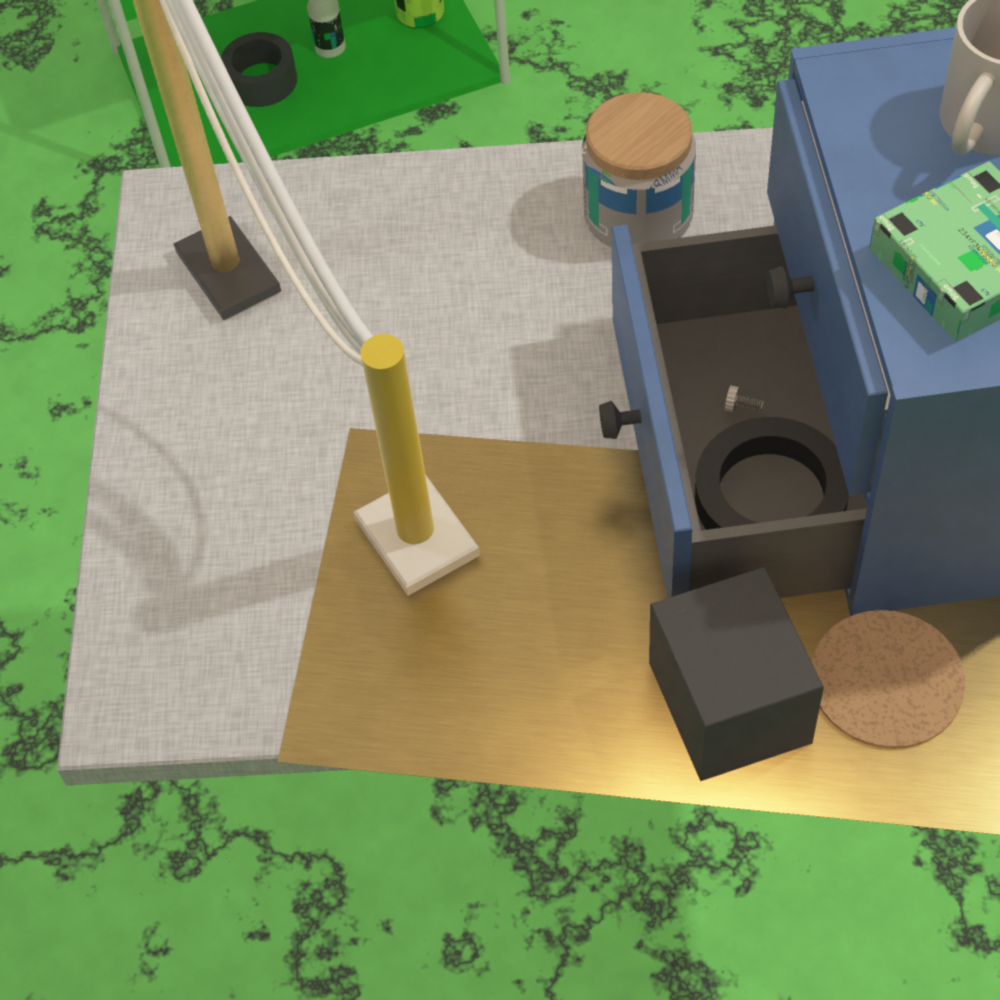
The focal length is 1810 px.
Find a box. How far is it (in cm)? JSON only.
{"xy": [948, 250], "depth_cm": 107.4}
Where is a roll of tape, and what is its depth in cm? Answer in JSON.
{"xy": [764, 442], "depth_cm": 131.9}
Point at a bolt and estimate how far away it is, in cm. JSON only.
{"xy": [740, 401], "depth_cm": 134.6}
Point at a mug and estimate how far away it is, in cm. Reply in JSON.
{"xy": [974, 80], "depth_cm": 111.1}
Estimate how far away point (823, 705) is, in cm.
123.0
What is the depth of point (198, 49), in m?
1.161
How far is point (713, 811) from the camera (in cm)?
207.6
